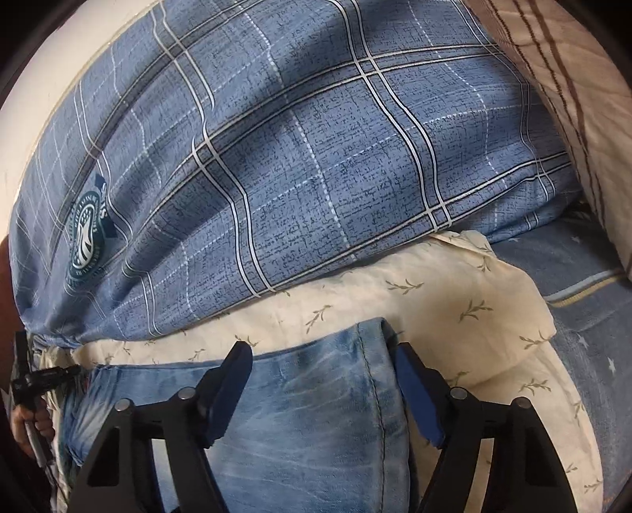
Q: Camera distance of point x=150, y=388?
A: 20.9 cm
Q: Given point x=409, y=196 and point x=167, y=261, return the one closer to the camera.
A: Point x=409, y=196
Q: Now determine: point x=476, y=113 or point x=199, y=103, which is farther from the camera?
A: Point x=199, y=103
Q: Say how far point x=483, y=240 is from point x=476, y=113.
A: 11.4 cm
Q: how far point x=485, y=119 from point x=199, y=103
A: 25.4 cm
